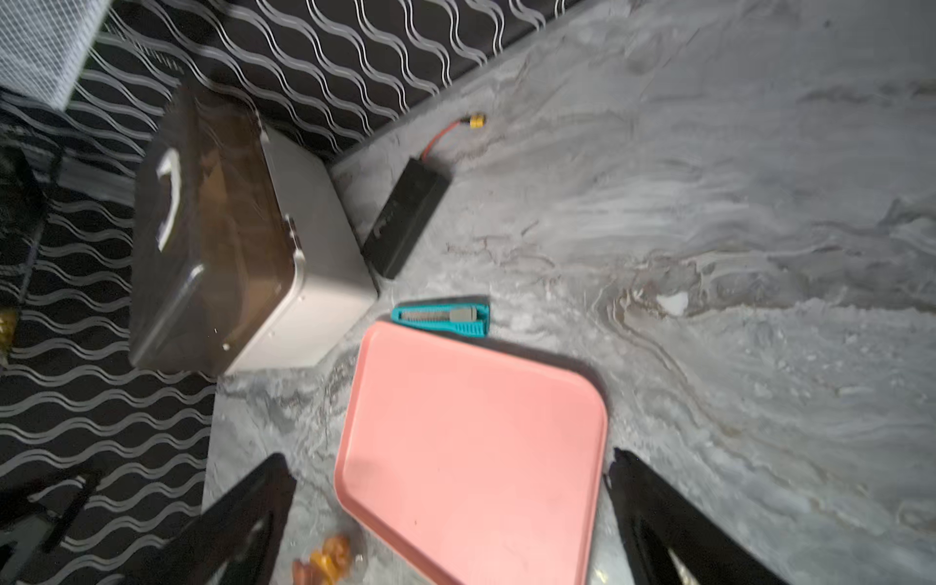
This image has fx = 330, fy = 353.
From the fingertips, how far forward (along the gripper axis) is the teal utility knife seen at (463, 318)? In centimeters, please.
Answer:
Approximately 24.1cm.
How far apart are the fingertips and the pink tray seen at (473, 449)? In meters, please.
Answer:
Close to 0.262m.
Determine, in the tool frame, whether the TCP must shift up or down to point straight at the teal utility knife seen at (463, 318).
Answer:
It's down in the gripper's frame.
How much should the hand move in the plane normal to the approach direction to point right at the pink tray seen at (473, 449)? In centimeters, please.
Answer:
Move the gripper 1.8cm to the right and 20.1cm down.
